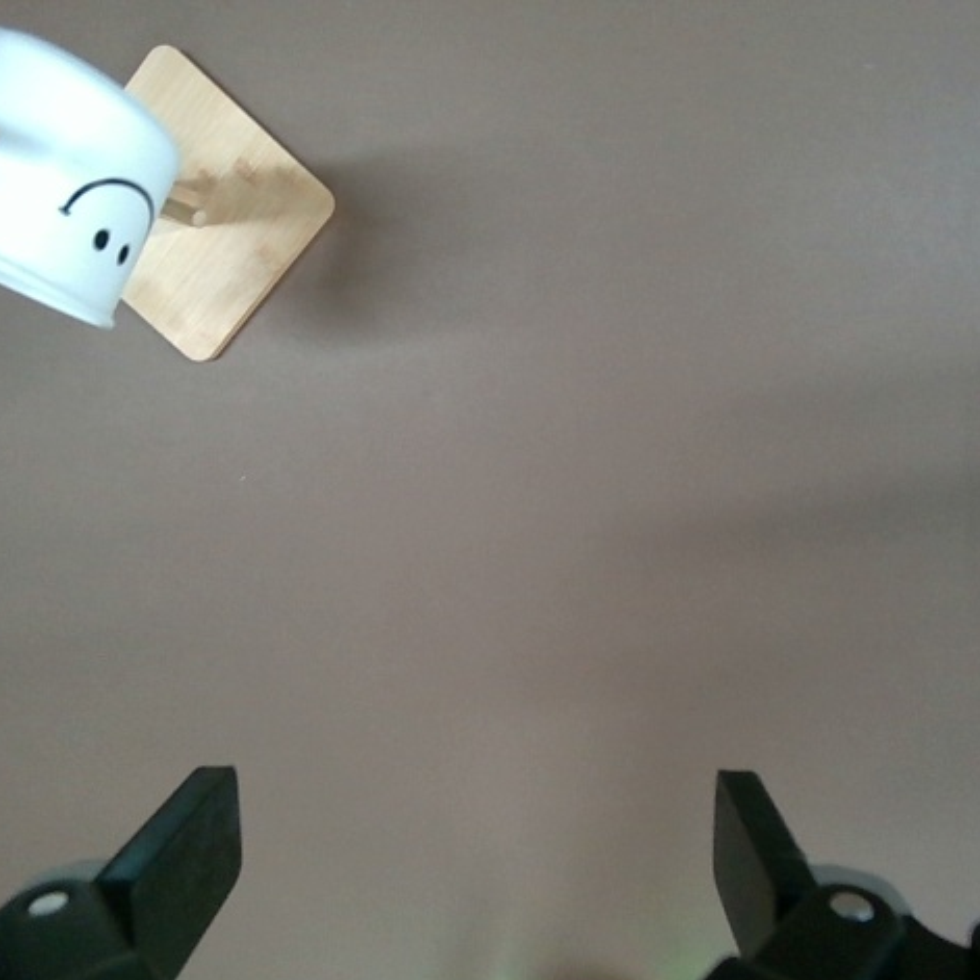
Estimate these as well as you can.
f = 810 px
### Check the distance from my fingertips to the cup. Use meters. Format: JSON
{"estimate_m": 0.285}

